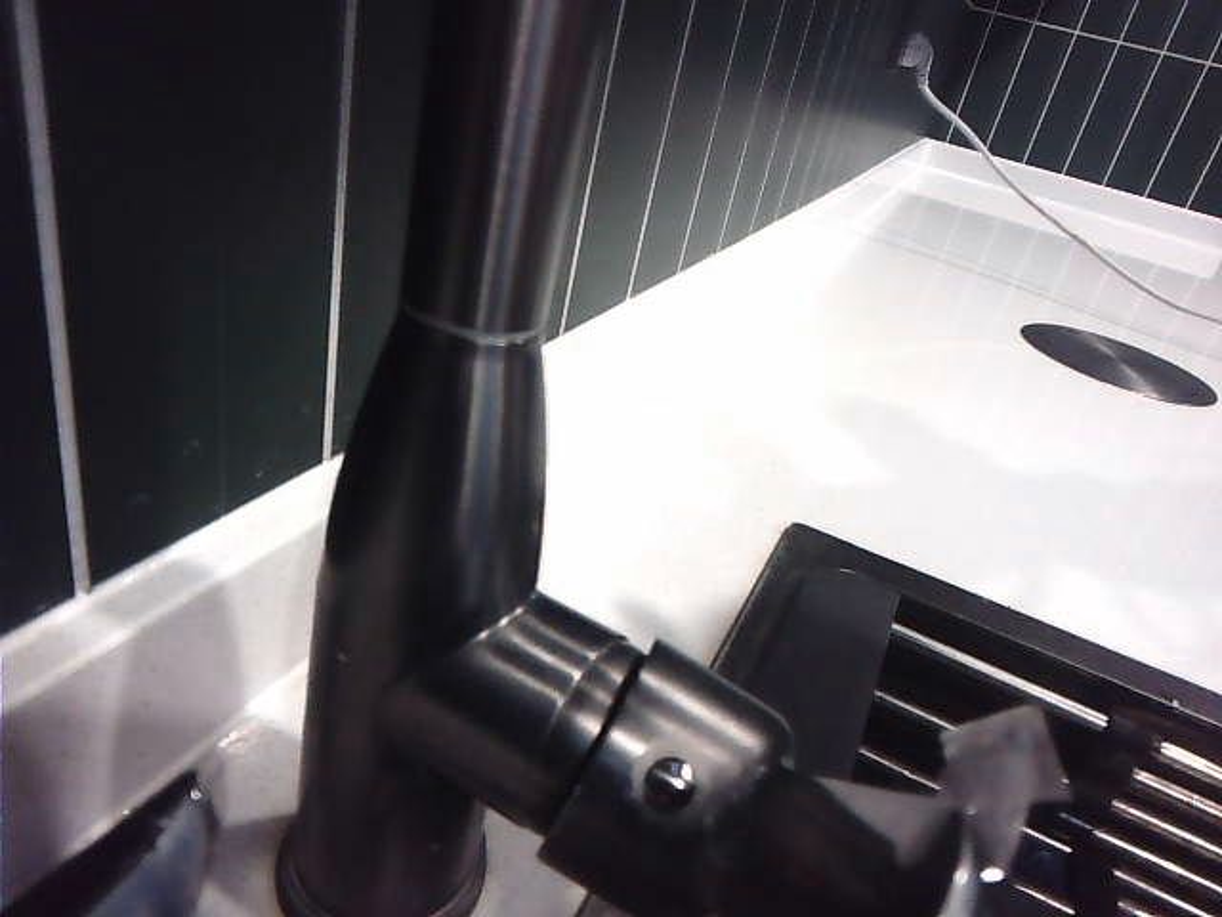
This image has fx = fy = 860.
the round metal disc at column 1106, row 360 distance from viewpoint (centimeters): 77.1
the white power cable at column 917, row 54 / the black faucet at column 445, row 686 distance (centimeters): 101.1
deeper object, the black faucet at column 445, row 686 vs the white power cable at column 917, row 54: white power cable
